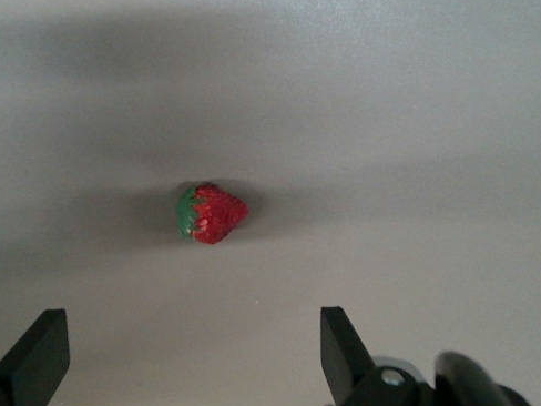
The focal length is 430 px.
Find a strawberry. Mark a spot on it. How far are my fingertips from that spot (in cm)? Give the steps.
Where the fingertips would meet: at (195, 312), depth ~ 16.4 cm
Strawberry: at (210, 212), depth ~ 22.6 cm
Ahead = object depth - fingertip depth = 22.6 - 16.4 = 6.2 cm
Right of the fingertips ~ 0.4 cm
Down from the fingertips ~ -3.0 cm
Total distance = sqrt(ahead**2 + right**2 + down**2) = sqrt(6.2**2 + 0.4**2 + (-3.0)**2) = 6.9 cm
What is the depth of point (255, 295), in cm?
26.7
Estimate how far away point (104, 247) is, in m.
0.26
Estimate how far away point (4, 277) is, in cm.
26.2
